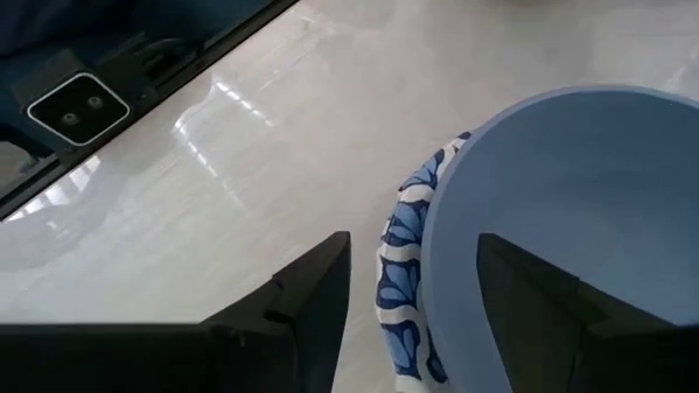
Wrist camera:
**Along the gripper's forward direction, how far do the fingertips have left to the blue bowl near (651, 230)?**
72mm from the fingertips.

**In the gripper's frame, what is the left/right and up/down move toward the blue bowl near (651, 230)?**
Shift 126mm right and 31mm down.

